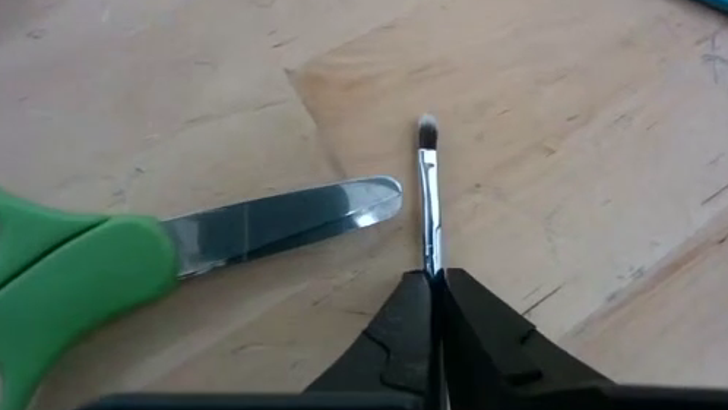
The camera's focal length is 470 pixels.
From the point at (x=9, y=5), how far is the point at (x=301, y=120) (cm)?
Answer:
5.9 centimeters
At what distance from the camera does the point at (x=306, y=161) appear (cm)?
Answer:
10.3 centimeters
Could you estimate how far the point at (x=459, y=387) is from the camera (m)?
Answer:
0.077 meters
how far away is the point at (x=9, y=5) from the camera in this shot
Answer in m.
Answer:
0.093 meters
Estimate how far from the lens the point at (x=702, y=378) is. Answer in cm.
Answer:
12.2 centimeters
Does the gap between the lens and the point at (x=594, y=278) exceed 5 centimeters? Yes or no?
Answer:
Yes
